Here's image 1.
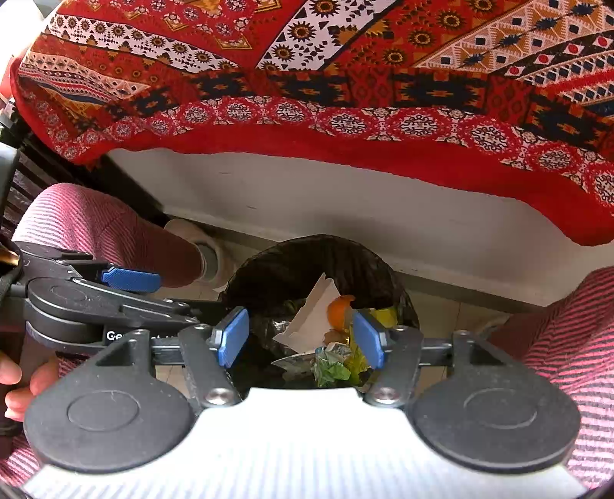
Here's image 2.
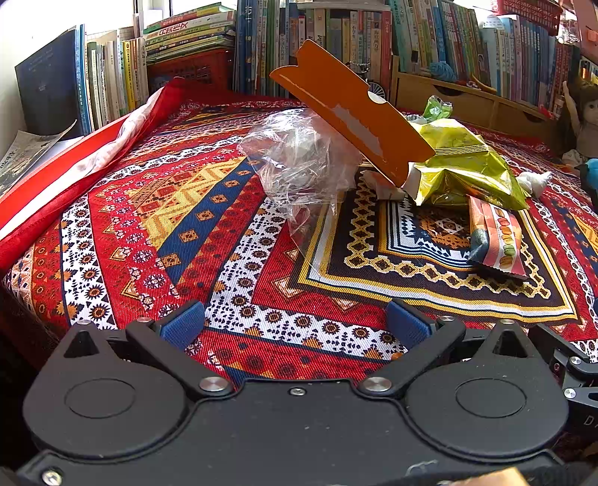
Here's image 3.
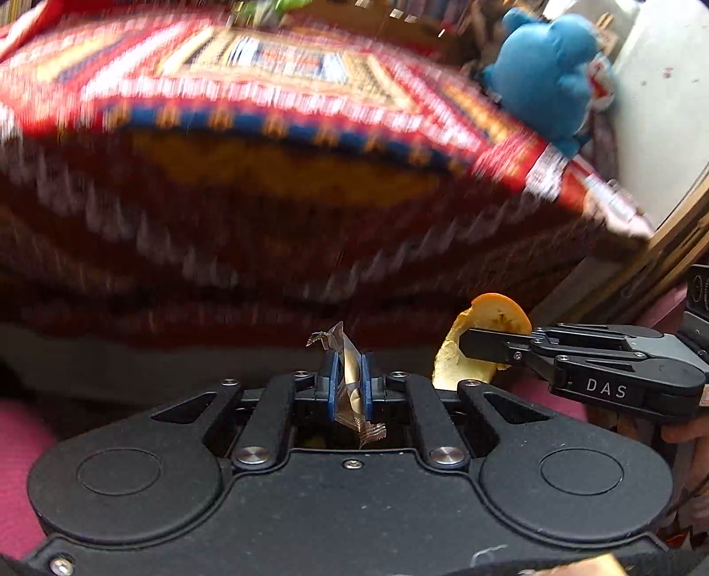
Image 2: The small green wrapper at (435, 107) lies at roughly 0.303m from the camera.
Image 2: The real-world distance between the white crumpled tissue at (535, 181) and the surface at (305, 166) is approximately 0.289m.
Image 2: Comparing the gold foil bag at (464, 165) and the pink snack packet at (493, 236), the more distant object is the gold foil bag.
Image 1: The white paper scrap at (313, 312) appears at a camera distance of 0.488m.
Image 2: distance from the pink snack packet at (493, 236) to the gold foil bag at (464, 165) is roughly 0.087m
